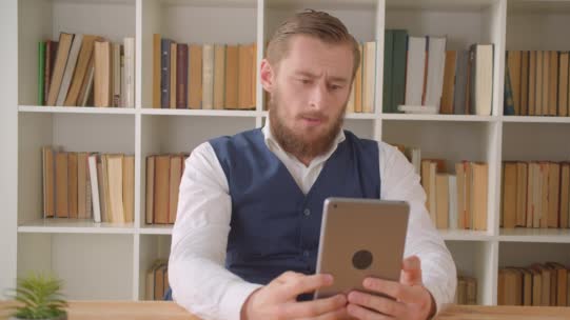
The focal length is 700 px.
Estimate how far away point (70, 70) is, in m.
2.732
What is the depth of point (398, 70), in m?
2.723
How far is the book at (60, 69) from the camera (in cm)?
272.9
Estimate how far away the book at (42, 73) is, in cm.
273.6
